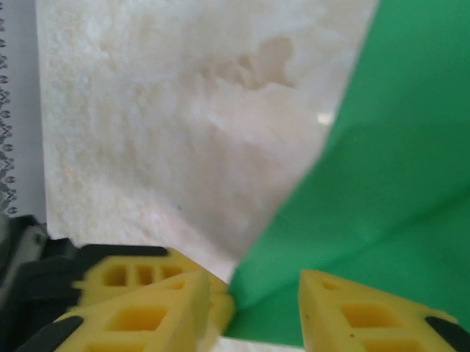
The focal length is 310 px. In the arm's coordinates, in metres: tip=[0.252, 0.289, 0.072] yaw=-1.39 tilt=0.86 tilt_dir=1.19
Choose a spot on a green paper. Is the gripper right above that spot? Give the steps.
Green paper: at (397, 212)
Going straight down, the gripper lands at: (346, 244)
Offset right in the image ~ 0.020 m
Offset up in the image ~ 0.017 m
Image right, in the arm's axes = (cos(yaw), sin(yaw)) = (cos(-1.39), sin(-1.39)) = (0.180, -0.984)
Image up, in the arm's axes = (-sin(yaw), cos(yaw)) = (0.984, 0.180)
Move = offset right * image right + offset up * image up = 0.020 * (0.180, -0.984) + 0.017 * (0.984, 0.180) = (0.020, -0.017) m
Target = tip + move = (0.252, 0.289) + (0.020, -0.017) = (0.272, 0.272) m
Length of the move = sqrt(0.020**2 + (-0.017)**2) = 0.026 m
Lined up (within 0.02 m)? 0.026 >= 0.02, so no
